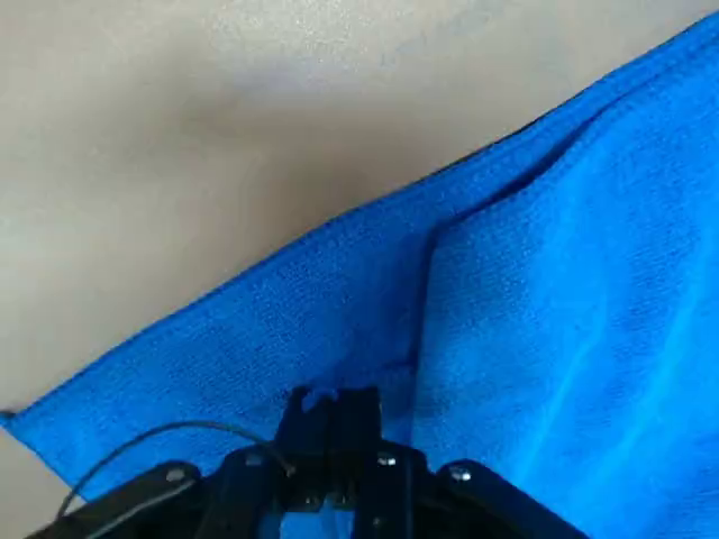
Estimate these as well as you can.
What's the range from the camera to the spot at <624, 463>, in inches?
7.9 in.
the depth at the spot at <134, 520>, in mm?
88 mm.
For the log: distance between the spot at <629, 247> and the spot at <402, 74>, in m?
0.101 m.
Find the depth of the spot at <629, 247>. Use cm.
15.5 cm.
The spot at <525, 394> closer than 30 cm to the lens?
Yes.
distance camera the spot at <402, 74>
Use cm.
13.4 cm.
